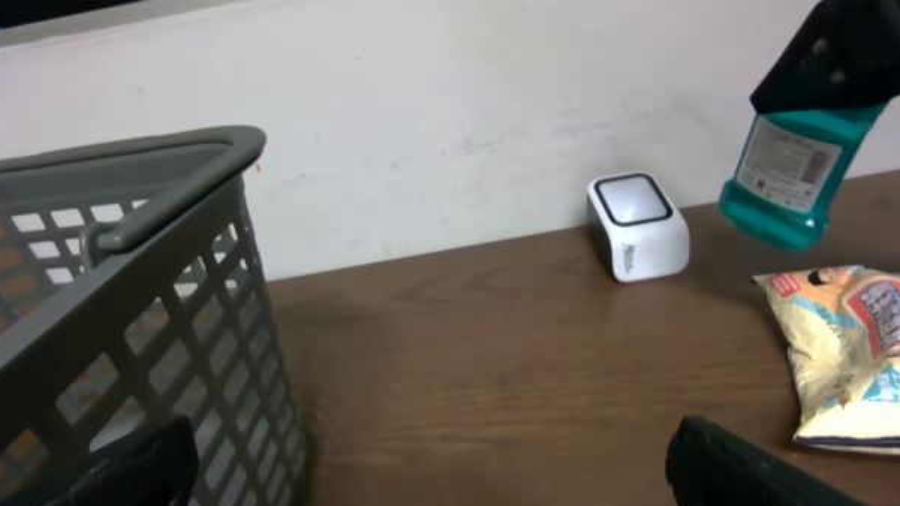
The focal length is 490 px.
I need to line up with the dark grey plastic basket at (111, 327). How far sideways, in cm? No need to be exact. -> left 12
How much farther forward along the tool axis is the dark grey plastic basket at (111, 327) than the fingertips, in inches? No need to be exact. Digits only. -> 3
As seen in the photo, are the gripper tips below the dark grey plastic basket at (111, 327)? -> yes
